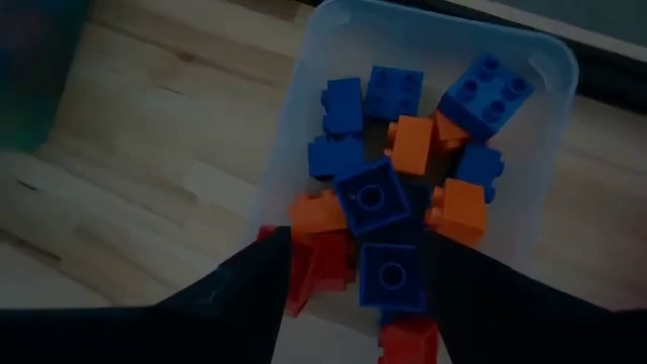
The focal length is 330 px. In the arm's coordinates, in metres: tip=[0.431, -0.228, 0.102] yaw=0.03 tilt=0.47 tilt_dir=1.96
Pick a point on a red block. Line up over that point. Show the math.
Red block: pixel (409, 337)
Where the gripper would land: (368, 229)
Gap right in the image ≈ 0.020 m
Gap up in the image ≈ -0.050 m
Image right, in the arm's axes = (cos(yaw), sin(yaw)) = (cos(0.03), sin(0.03)) = (1.000, 0.030)
Image up, in the arm's axes = (-sin(yaw), cos(yaw)) = (-0.030, 1.000)
Move = gap right × image right + gap up × image up = 0.020 × (1.000, 0.030) + (-0.050) × (-0.030, 1.000) = (0.022, -0.049) m
New position = tip + move = (0.431, -0.228) + (0.022, -0.049) = (0.453, -0.277) m
Length of the move = √(0.022² + (-0.049)²) = 0.054 m
Lined up already (within 0.02 m)? 0.054 ≥ 0.02, so no
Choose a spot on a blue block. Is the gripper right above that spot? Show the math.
Blue block: pixel (481, 100)
Where the gripper would land: (368, 229)
Gap right in the image ≈ 0.056 m
Gap up in the image ≈ 0.064 m
Image right, in the arm's axes = (cos(yaw), sin(yaw)) = (cos(0.03), sin(0.03)) = (1.000, 0.030)
Image up, in the arm's axes = (-sin(yaw), cos(yaw)) = (-0.030, 1.000)
Move = gap right × image right + gap up × image up = 0.056 × (1.000, 0.030) + 0.064 × (-0.030, 1.000) = (0.054, 0.066) m
New position = tip + move = (0.431, -0.228) + (0.054, 0.066) = (0.485, -0.162) m
Length of the move = √(0.054² + 0.066²) = 0.085 m
Lined up (within 0.02 m)? 0.085 ≥ 0.02, so no
